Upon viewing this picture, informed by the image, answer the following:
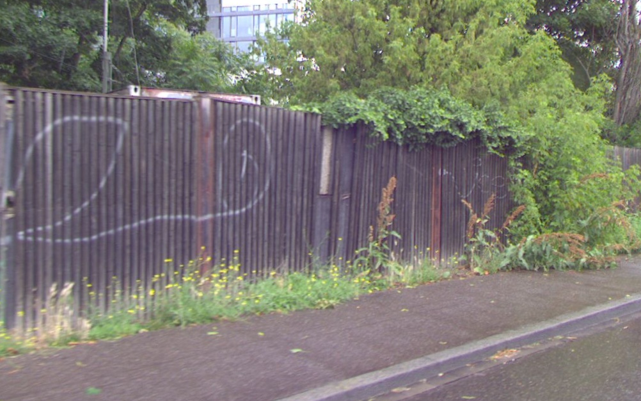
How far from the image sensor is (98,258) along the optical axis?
5531mm

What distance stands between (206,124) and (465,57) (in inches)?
284

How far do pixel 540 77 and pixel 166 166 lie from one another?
10.4 m

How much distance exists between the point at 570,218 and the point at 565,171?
842 mm

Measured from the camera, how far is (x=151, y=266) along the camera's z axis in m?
5.94

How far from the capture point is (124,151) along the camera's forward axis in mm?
5677

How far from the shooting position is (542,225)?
11217 millimetres

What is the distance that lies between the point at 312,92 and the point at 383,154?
5.86m

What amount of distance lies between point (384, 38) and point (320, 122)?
5.53 m

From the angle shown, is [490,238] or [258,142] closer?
[258,142]

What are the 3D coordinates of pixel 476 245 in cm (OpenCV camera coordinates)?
(235, 64, 975)

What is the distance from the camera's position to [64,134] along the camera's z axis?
17.4ft

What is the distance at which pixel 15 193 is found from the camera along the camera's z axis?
504cm

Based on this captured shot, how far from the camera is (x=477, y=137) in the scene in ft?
32.4

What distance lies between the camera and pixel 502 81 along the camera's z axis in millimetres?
12934

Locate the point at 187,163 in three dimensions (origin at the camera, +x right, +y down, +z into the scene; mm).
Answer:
(-1303, -346, 6133)

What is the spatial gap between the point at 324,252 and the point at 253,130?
1771 millimetres

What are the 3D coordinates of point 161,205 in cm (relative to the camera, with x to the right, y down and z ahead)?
(-152, 5, 601)

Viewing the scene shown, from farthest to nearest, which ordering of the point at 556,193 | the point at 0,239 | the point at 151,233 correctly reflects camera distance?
the point at 556,193 > the point at 151,233 > the point at 0,239

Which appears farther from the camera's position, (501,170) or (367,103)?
(501,170)

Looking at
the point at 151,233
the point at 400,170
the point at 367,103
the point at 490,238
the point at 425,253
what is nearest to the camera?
the point at 151,233

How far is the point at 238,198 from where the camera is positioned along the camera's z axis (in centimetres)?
664

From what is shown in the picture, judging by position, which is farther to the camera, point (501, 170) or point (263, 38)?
point (263, 38)
